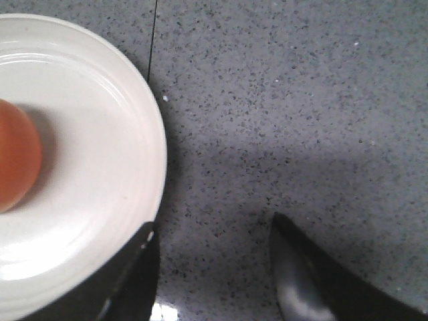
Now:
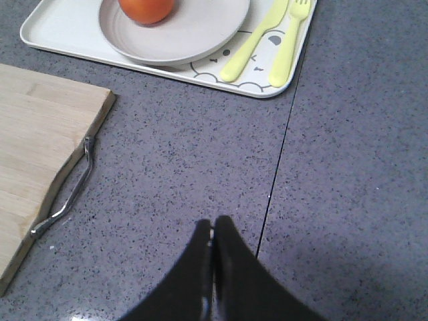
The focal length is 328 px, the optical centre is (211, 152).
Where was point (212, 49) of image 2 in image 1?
out of view
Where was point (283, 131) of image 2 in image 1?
[150, 21]
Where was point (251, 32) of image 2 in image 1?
out of view
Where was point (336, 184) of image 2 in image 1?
[226, 83]
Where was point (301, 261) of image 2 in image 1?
[193, 191]
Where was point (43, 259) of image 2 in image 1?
out of view
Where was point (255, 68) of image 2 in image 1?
out of view
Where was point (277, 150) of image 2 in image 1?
[145, 48]
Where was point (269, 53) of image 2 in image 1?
out of view
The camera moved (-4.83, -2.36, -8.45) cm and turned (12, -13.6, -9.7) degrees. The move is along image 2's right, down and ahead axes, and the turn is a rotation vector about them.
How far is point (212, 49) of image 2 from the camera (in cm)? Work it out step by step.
In image 1: out of view, so can't triangulate
Depth by eye ~ 39.4 cm
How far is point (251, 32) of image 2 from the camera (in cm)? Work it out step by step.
In image 1: out of view, so can't triangulate
Depth by eye ~ 42.3 cm
